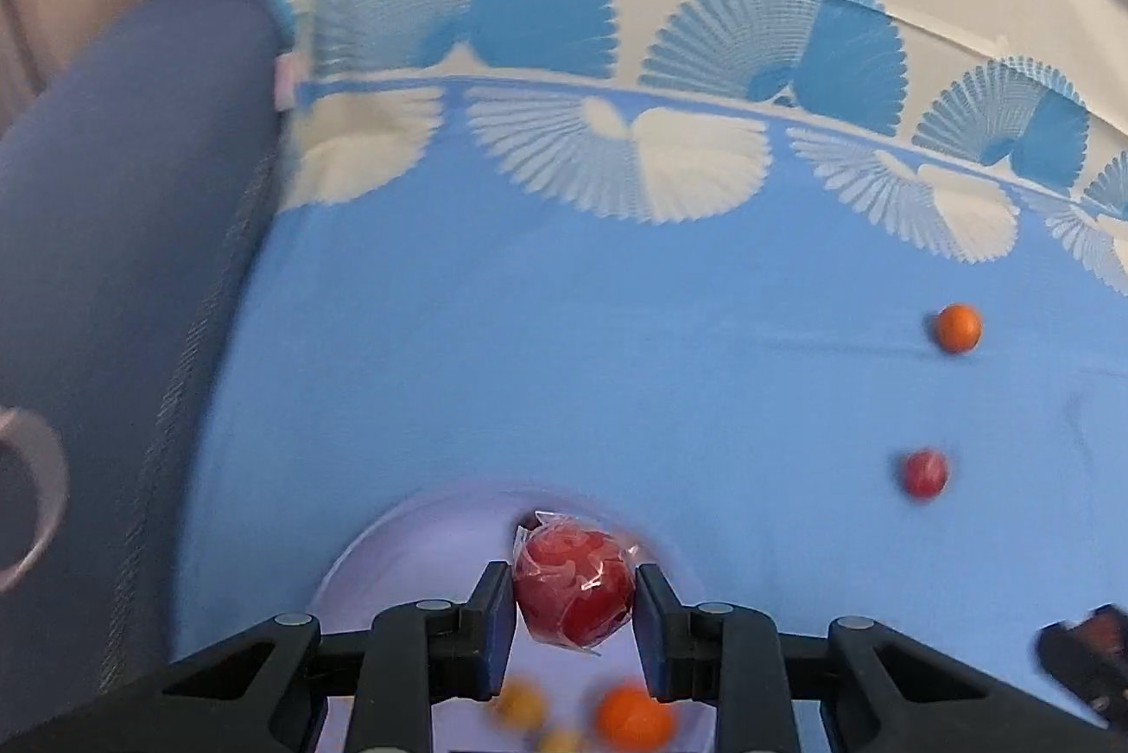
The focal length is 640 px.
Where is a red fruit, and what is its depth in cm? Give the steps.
Location: (574, 583)
Edges: (547, 525), (598, 643)
Size in the image = √((598 − 547)² + (643 − 525)²) = 129 px
Actual size ≈ 3.0 cm
Distance from the camera = focal length × actual size / size in the image = 640 × 3.0 / 129 = 14.9 cm
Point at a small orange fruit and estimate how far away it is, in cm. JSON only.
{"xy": [958, 322], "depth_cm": 41.5}
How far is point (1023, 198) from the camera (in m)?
0.563
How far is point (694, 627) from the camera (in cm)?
10.8
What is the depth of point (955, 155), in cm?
56.6
